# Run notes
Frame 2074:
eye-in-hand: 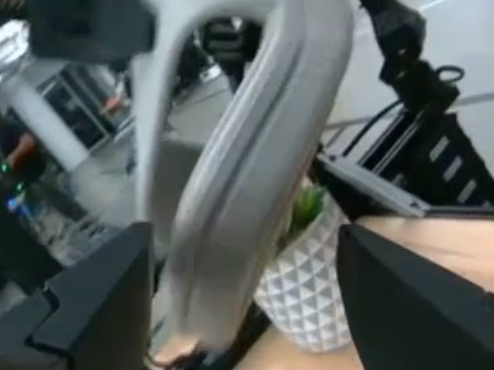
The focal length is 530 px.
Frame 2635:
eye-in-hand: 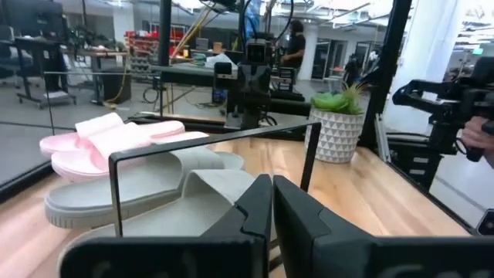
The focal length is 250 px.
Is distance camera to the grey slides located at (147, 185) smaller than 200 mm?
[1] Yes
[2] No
[2] No
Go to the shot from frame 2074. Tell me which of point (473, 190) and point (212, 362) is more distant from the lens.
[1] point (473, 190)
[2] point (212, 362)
[1] point (473, 190)
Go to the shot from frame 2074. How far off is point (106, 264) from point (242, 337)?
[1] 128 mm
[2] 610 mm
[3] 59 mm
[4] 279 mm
[2] 610 mm
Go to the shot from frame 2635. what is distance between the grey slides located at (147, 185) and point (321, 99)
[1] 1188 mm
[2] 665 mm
[2] 665 mm
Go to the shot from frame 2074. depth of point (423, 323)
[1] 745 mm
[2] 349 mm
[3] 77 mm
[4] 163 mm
[3] 77 mm
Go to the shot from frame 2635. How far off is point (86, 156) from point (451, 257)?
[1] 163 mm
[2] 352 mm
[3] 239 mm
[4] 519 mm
[4] 519 mm
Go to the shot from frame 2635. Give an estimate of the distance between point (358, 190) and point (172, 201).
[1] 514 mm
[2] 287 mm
[1] 514 mm
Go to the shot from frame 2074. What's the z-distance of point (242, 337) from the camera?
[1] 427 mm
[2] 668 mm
[2] 668 mm
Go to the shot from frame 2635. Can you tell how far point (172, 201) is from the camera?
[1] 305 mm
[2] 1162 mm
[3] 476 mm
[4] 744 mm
[1] 305 mm
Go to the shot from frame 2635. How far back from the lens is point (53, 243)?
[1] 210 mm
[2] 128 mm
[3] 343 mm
[3] 343 mm
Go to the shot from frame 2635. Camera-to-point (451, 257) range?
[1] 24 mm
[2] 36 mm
[2] 36 mm
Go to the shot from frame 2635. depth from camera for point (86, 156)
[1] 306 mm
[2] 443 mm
[2] 443 mm
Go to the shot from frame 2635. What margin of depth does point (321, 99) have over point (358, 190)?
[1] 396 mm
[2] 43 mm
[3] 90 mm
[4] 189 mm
[4] 189 mm
